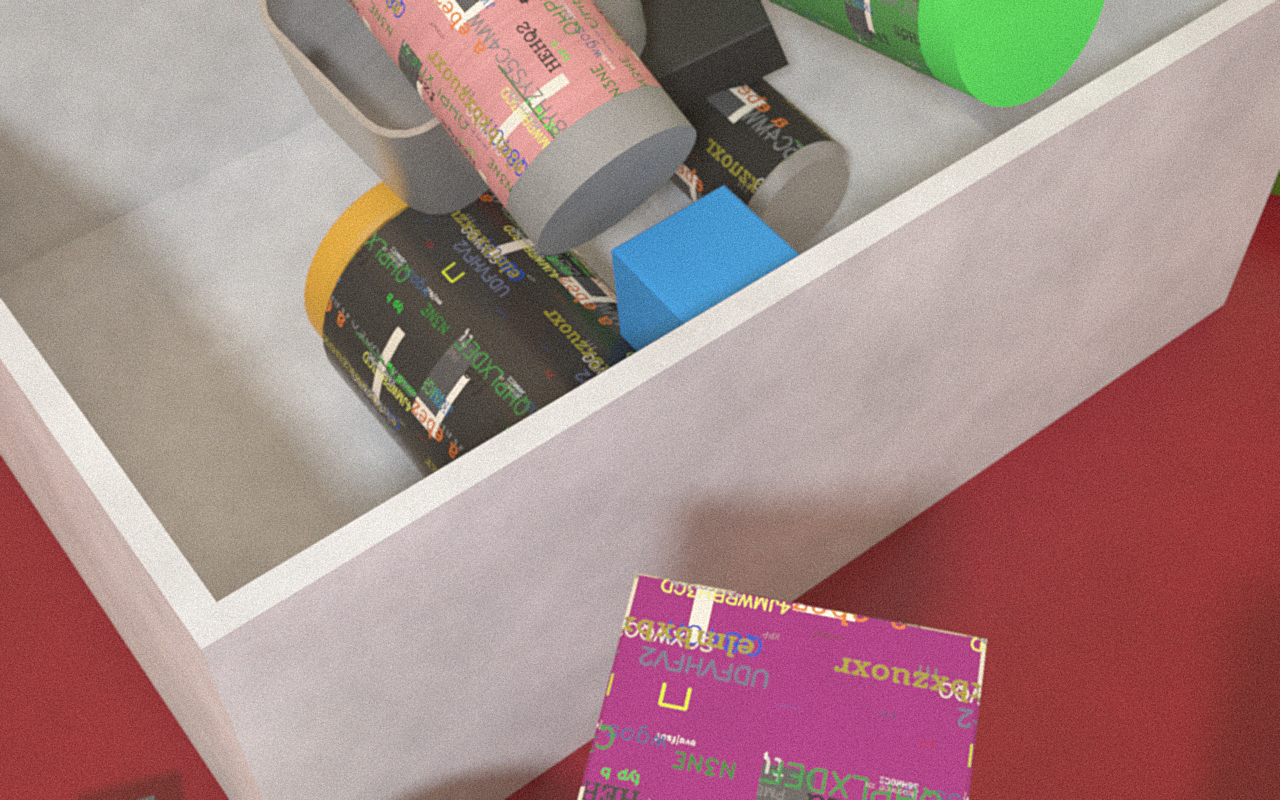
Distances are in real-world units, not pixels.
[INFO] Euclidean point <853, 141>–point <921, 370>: 20.8 cm.
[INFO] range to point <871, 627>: 34.8 cm.
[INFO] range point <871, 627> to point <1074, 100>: 20.6 cm.
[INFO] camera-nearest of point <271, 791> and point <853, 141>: Point <271, 791>.
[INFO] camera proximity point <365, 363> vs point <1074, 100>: Point <1074, 100>.
